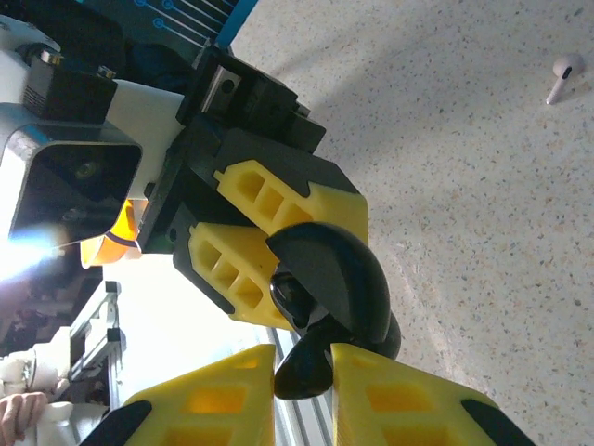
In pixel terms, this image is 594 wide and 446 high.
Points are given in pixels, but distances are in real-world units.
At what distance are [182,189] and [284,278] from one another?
68mm

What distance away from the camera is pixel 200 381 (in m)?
0.071

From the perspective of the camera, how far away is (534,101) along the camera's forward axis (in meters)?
0.259

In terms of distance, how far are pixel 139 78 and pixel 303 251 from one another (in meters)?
0.156

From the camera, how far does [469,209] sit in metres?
0.281

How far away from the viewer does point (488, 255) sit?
26.6cm

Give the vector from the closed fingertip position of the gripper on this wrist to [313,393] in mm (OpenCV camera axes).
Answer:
(2, 6, -4)

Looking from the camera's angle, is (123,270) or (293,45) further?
(123,270)

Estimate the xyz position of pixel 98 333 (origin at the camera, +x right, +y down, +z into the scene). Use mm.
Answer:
(-447, 238, 807)

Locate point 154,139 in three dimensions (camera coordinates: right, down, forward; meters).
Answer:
(-0.062, -0.037, 0.156)

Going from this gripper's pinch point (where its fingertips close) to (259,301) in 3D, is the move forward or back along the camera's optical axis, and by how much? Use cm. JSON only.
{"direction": "forward", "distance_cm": 4.9}

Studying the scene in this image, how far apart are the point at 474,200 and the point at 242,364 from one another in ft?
0.837

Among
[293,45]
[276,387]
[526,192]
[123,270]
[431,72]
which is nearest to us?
[276,387]

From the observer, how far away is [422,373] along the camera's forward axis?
72 millimetres

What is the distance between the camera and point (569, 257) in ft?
0.757

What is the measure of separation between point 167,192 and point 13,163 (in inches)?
2.39

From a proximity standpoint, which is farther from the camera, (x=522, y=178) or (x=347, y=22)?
(x=347, y=22)

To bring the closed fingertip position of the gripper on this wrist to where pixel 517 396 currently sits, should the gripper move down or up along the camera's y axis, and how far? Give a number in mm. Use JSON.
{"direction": "down", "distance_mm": 78}

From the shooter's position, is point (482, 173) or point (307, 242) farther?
point (482, 173)

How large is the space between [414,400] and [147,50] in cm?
22.2

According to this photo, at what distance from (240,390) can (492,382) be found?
0.246m

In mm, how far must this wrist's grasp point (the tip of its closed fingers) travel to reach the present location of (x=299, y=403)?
320

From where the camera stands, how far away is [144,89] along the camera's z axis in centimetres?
14.3

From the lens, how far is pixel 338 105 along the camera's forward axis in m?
0.400

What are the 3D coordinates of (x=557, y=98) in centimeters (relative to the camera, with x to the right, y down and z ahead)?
(17.7, -8.8, 24.6)

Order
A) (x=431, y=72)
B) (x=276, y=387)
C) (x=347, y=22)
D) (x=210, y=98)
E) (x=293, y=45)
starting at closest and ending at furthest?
(x=276, y=387) < (x=210, y=98) < (x=431, y=72) < (x=347, y=22) < (x=293, y=45)

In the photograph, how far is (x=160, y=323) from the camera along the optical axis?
0.640m
